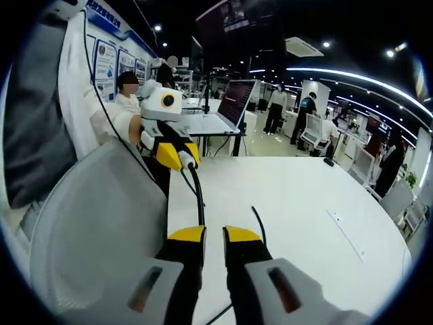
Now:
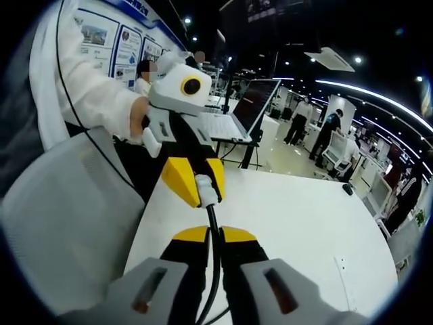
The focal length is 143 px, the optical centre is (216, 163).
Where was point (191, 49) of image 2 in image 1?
[162, 55]
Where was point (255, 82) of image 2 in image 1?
[234, 82]
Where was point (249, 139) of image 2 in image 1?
[238, 131]
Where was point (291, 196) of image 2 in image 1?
[280, 171]
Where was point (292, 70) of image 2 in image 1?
[262, 61]
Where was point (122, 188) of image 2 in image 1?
[148, 183]
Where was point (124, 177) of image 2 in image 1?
[148, 174]
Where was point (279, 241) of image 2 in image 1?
[278, 203]
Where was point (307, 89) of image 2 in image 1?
[279, 78]
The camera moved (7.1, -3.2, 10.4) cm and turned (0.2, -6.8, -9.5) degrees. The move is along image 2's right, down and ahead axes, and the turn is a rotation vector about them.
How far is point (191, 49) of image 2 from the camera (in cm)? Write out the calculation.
In image 1: (162, 55)
Lens distortion: too large to triangulate
Depth by eye ≈ 364.6 cm
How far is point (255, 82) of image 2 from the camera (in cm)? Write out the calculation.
In image 1: (234, 82)
Lens distortion: too large to triangulate
Depth by eye ≈ 58.8 cm
